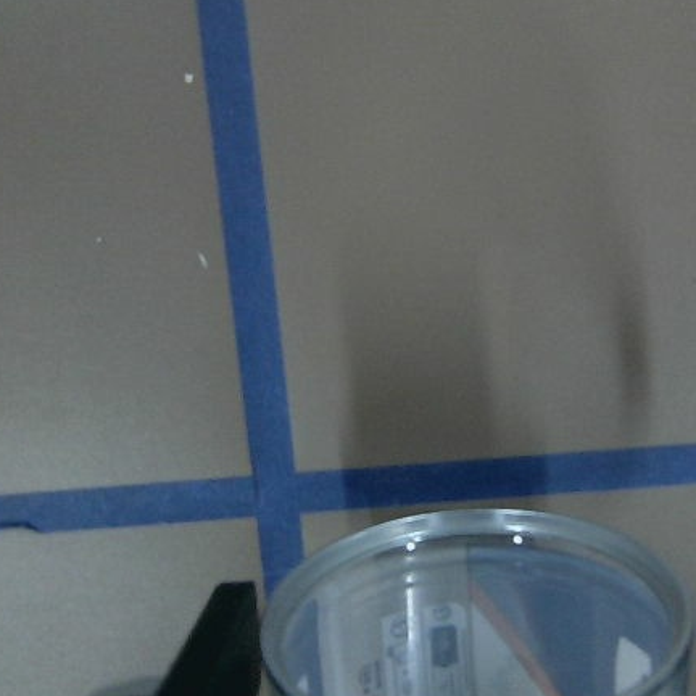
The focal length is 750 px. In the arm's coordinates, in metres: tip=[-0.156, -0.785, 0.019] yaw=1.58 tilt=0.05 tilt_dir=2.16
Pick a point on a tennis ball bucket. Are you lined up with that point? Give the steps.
Tennis ball bucket: pixel (450, 611)
Spot straight below the gripper: (472, 586)
Error right in the picture ≈ -0.005 m
Error up in the picture ≈ -0.005 m
Picture right, in the arm's axes = (cos(yaw), sin(yaw)) = (cos(1.58), sin(1.58)) = (-0.009, 1.000)
Picture up, in the arm's axes = (-sin(yaw), cos(yaw)) = (-1.000, -0.009)
Move = error right × picture right + error up × picture up = -0.005 × (-0.009, 1.000) + (-0.005) × (-1.000, -0.009) = (0.005, -0.005) m
Goal = tip + move = (-0.156, -0.785) + (0.005, -0.005) = (-0.151, -0.790) m
Distance to move = √(0.005² + (-0.005)²) = 0.007 m
Lined up (within 0.02 m)? 0.007 < 0.02, so yes
